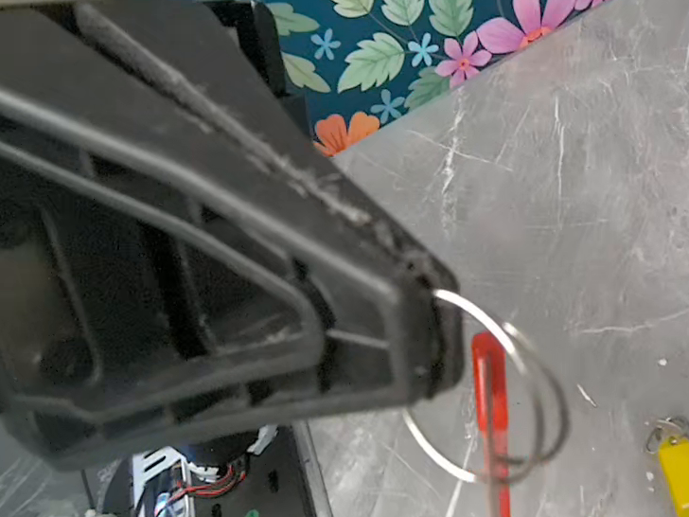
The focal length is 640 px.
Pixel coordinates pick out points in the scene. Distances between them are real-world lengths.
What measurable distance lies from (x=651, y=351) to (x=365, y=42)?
44.4cm

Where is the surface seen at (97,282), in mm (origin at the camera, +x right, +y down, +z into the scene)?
(-34, 4, 108)

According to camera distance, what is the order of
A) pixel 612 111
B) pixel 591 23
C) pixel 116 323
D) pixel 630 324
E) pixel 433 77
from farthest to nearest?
pixel 433 77 > pixel 591 23 > pixel 612 111 > pixel 630 324 > pixel 116 323

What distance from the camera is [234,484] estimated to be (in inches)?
17.40

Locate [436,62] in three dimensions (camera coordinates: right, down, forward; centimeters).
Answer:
(10.8, -20.2, 70.8)

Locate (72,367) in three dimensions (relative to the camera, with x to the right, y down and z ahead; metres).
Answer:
(-0.039, 0.016, 0.111)

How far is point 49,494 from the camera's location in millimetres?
524

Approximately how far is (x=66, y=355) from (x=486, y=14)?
0.665 meters

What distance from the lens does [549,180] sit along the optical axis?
498 millimetres

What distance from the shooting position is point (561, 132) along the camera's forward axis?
1.729 feet

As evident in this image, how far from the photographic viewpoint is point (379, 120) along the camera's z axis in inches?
28.82

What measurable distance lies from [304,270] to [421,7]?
652mm

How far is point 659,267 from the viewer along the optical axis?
397 millimetres

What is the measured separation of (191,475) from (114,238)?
38.6 centimetres

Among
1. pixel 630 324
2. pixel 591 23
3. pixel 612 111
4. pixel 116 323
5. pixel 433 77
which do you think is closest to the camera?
pixel 116 323

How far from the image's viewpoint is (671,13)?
559mm

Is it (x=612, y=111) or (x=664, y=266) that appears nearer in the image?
(x=664, y=266)

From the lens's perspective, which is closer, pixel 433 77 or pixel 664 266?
pixel 664 266

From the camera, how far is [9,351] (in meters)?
0.109

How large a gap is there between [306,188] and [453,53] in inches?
26.34

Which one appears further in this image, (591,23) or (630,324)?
(591,23)

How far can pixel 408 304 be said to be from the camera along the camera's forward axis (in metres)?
0.069

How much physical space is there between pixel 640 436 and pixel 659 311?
0.276 feet
